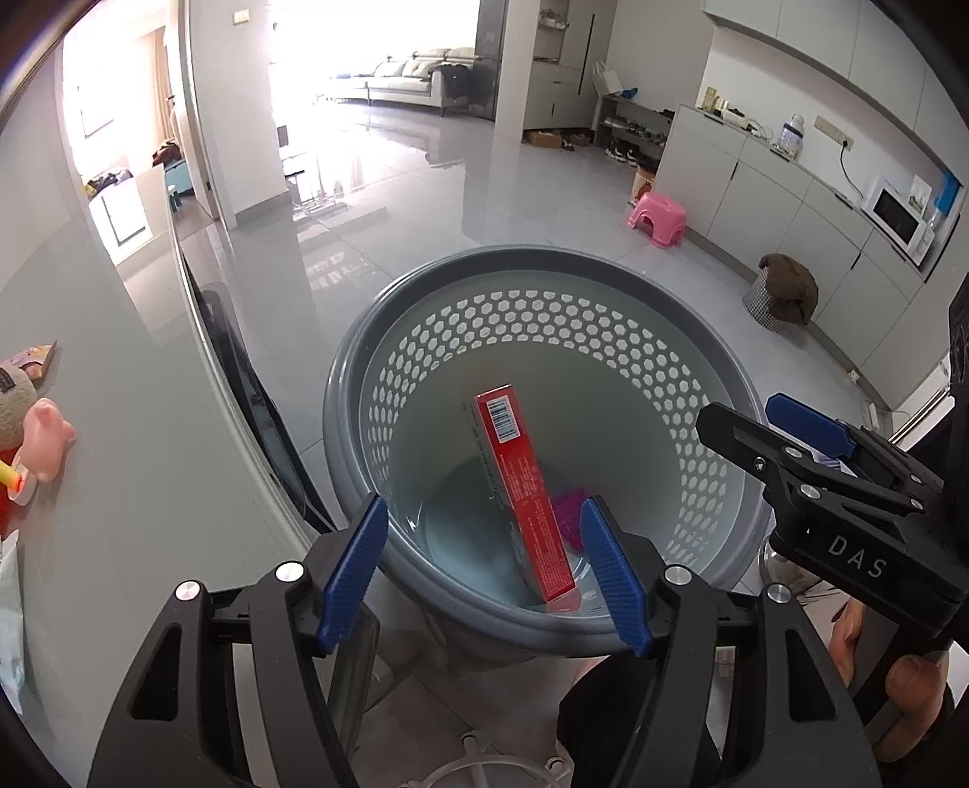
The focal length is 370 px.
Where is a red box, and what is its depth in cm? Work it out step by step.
Position in the image: (519, 482)
Edge pixels: (505, 501), (545, 488)
Span in the image = √((545 - 505)² + (501 - 488)²) = 42 px
True span ≈ 3.7 cm
Depth = focal length × true span / span in the image = 370 × 3.7 / 42 = 32.6 cm
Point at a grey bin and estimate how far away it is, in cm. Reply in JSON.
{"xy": [610, 365], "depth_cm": 31.0}
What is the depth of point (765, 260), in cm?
140.5
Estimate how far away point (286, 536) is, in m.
0.110
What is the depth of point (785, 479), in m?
0.084
